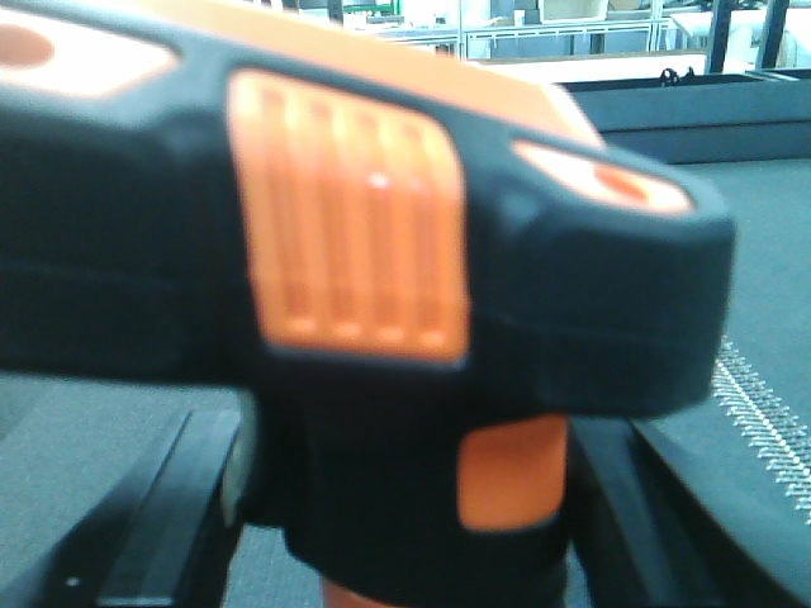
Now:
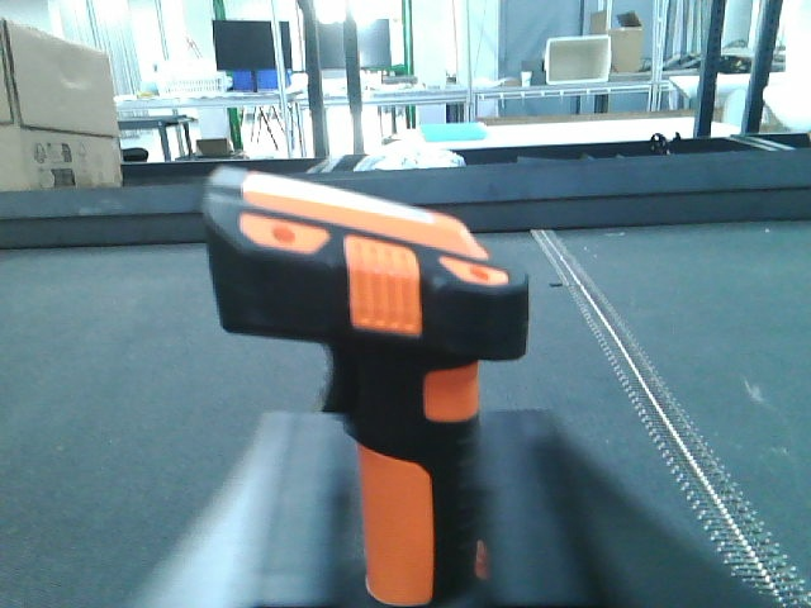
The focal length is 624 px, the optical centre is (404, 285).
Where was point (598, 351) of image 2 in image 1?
hidden
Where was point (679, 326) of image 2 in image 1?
[750, 284]
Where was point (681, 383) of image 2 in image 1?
[773, 363]
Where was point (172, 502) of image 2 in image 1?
hidden
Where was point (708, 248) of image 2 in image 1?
[761, 188]
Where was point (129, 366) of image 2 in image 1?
hidden
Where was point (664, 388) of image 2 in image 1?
[752, 371]
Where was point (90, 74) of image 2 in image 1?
out of view
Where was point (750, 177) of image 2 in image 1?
[804, 105]
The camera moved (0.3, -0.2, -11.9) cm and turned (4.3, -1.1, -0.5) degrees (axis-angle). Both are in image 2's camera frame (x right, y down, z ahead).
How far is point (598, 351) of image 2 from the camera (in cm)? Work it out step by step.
In image 1: hidden, so can't triangulate
Estimated depth ~ 48.1 cm
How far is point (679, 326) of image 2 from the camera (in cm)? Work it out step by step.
In image 1: (750, 284)
Lens distortion: small
Corrected for the turn = (750, 284) rotated by (-4.3, 1.1, 0.5) degrees = (767, 334)
Parallax in x = 767 - 679 = 88 px
Pixels from centre = 767 - 404 = 363 px
Depth = (focal length * move right - pixels from centre * move ahead) / parallax = (624 * 0.3 - 363 * (-11.9)) / 88 = (187.2 - (-4319.7)) / 88 = 4506.9 / 88 = 51.2 cm
